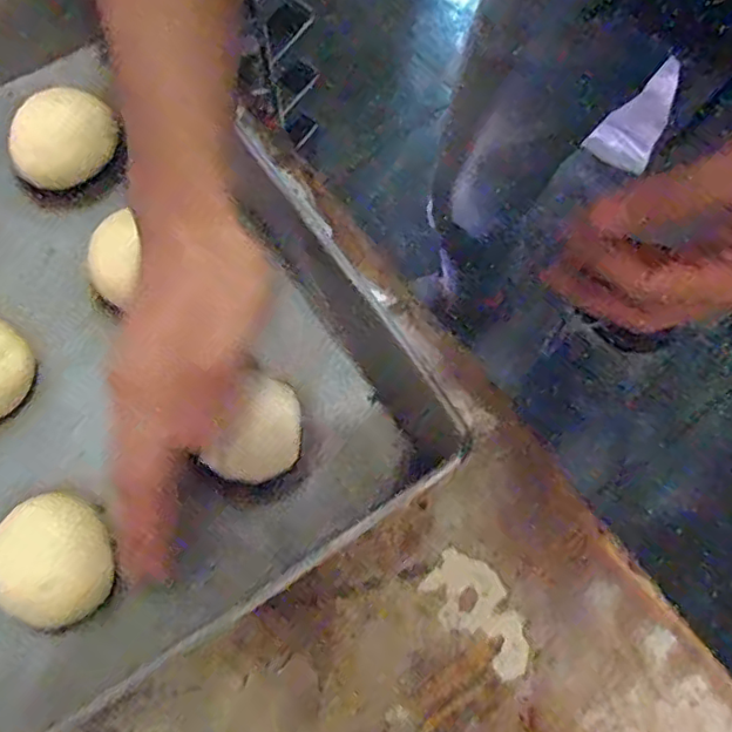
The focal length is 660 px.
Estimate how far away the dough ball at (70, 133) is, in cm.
43.8
